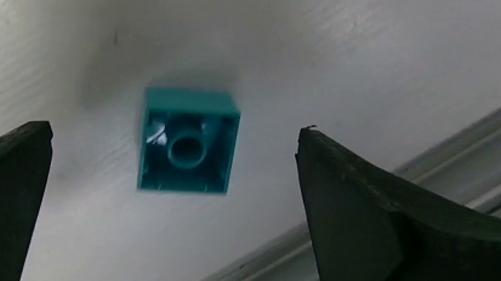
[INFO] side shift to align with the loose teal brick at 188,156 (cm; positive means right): +0.5
